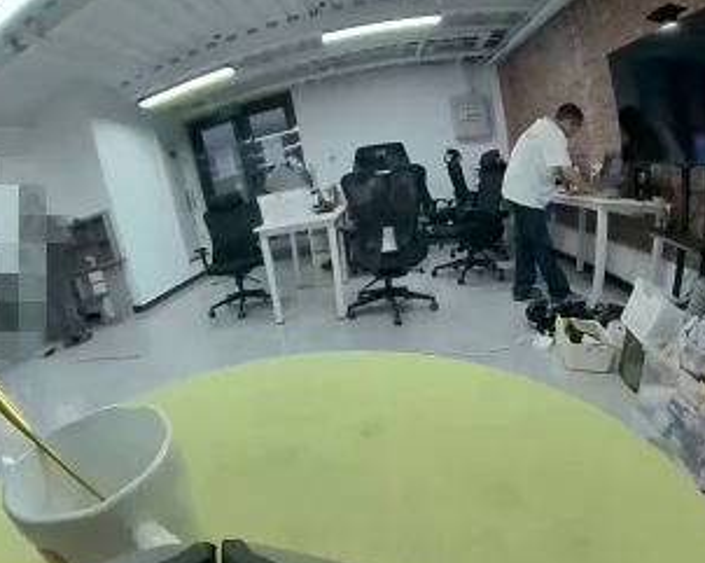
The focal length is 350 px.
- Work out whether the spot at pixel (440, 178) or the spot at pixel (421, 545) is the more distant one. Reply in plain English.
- Probably the spot at pixel (440, 178).
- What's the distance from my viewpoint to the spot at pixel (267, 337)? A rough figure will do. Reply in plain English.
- Somewhere near 274 centimetres.
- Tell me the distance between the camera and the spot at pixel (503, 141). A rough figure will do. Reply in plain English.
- 635 centimetres, roughly.
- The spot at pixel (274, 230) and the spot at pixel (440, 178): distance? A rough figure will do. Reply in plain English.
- Around 446 centimetres, point to point.
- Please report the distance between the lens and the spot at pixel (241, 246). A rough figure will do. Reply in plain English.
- Around 360 centimetres.
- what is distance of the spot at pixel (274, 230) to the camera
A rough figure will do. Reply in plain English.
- About 268 centimetres from the camera.
